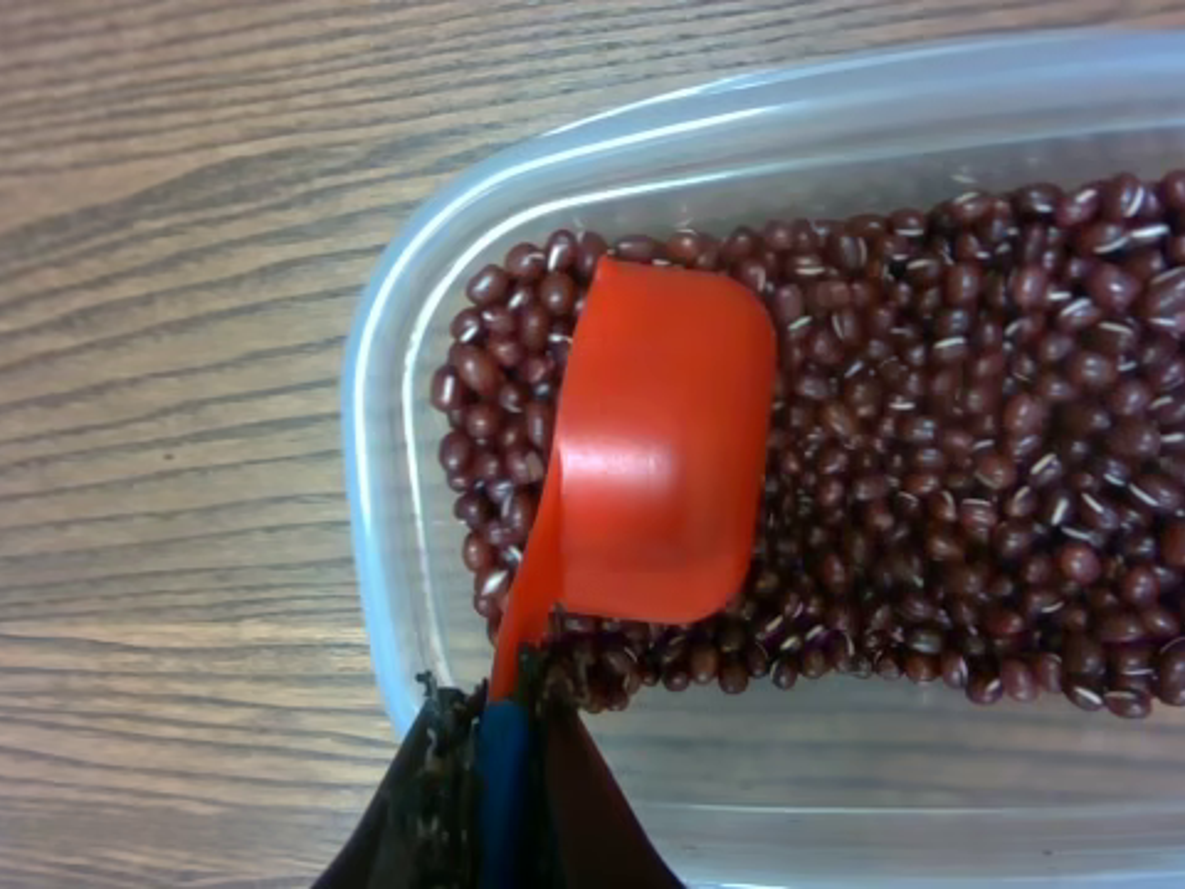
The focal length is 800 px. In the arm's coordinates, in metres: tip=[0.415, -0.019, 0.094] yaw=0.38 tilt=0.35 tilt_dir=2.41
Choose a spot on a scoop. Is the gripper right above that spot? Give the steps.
Scoop: at (630, 418)
Going straight down, the gripper lands at: (591, 538)
Gap right in the image ≈ 0.012 m
Gap up in the image ≈ 0.035 m
Image right, in the arm's axes = (cos(yaw), sin(yaw)) = (cos(0.38), sin(0.38)) = (0.929, 0.371)
Image up, in the arm's axes = (-sin(yaw), cos(yaw)) = (-0.371, 0.929)
Move = gap right · image right + gap up · image up = 0.012 · (0.929, 0.371) + 0.035 · (-0.371, 0.929) = (-0.002, 0.037) m
Goal = tip + move = (0.415, -0.019) + (-0.002, 0.037) = (0.413, 0.018) m
Distance to move = √((-0.002)² + 0.037²) = 0.037 m
Lined up (within 0.02 m)? 0.037 ≥ 0.02, so no
